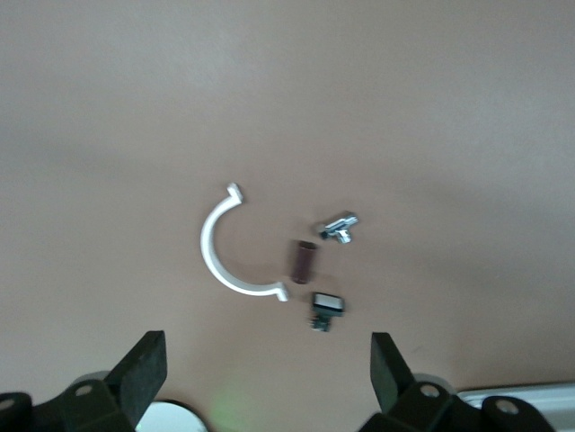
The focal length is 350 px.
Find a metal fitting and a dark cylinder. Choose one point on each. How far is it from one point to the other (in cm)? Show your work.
Metal fitting: pixel (336, 229), depth ≈ 51.6 cm
Dark cylinder: pixel (306, 247), depth ≈ 52.6 cm
Offset across the image ≈ 5.2 cm
Depth offset = 52.6 − 51.6 = 1.0 cm
Distance = √(offset across the image² + depth offset²) = √(5.2² + 1.0²) = 5.3 cm
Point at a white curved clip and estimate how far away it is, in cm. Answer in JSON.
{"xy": [276, 288], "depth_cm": 55.1}
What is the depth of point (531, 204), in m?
0.505
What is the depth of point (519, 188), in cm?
49.9
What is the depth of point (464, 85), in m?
0.464
